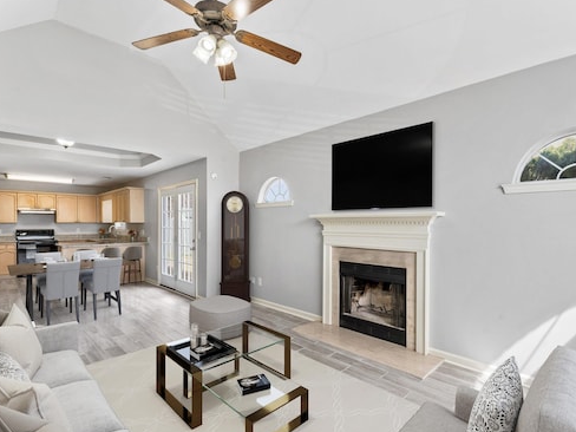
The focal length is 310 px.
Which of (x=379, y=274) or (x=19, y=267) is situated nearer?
(x=379, y=274)

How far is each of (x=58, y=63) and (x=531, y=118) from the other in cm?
515

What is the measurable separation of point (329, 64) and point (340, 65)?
123mm

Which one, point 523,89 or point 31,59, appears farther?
point 31,59

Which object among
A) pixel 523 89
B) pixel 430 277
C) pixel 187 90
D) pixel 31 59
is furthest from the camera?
pixel 187 90

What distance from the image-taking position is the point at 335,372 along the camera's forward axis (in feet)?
9.24

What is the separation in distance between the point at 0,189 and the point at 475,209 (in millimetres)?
10337

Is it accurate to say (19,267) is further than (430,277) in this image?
Yes

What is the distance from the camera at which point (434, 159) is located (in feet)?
10.3

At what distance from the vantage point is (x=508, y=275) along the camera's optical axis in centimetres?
266

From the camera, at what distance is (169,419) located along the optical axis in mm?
2202

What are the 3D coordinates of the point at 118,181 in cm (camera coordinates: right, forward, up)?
(-435, 830, 89)

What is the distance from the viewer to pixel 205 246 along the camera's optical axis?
529 centimetres

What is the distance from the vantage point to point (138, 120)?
4.57m

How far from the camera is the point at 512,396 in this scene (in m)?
1.12

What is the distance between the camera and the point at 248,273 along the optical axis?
17.6 ft

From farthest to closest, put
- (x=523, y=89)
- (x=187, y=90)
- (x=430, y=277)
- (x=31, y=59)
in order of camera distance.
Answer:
1. (x=187, y=90)
2. (x=31, y=59)
3. (x=430, y=277)
4. (x=523, y=89)

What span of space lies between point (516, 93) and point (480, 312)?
6.54 feet

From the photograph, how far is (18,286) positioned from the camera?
6725mm

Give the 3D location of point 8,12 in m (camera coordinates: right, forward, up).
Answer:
(-2.82, 3.37, 2.06)

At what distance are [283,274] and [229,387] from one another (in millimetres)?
2605

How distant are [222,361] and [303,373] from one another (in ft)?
2.93

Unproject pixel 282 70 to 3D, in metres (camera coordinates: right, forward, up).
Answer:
(-0.05, 3.81, 1.75)
